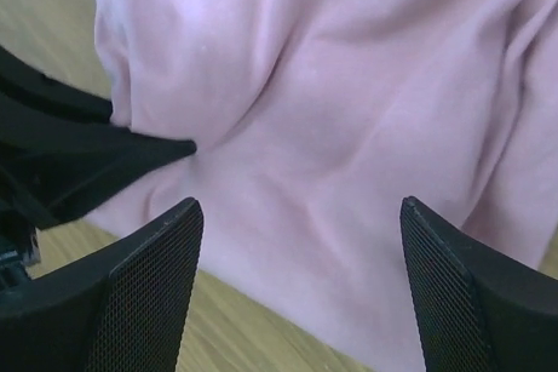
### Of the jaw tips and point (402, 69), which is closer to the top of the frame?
point (402, 69)

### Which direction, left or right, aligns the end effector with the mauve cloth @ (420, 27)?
right

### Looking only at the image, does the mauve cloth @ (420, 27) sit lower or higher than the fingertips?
higher

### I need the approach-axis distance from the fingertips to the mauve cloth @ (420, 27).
approx. 8.4 cm

